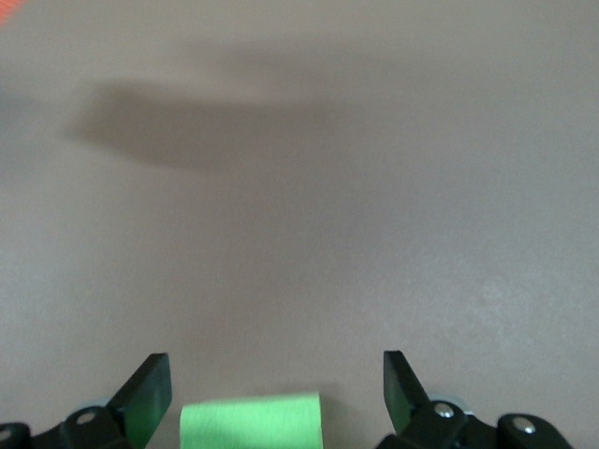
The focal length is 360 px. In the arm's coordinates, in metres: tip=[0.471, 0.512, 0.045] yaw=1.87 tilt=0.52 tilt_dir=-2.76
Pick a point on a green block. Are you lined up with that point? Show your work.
Green block: pixel (271, 421)
Where the gripper would land: (286, 362)
Gap right in the image: about -0.001 m
Gap up in the image: about -0.025 m
Image right, in the arm's axes = (cos(yaw), sin(yaw)) = (cos(1.87), sin(1.87)) = (-0.295, 0.956)
Image up, in the arm's axes = (-sin(yaw), cos(yaw)) = (-0.956, -0.295)
Move = gap right * image right + gap up * image up = -0.001 * (-0.295, 0.956) + (-0.025) * (-0.956, -0.295) = (0.024, 0.006) m
Goal = tip + move = (0.471, 0.512) + (0.024, 0.006) = (0.495, 0.518) m
Length of the move = sqrt(0.024^2 + 0.006^2) = 0.025 m
Lined up (within 0.02 m)? 0.025 >= 0.02, so no
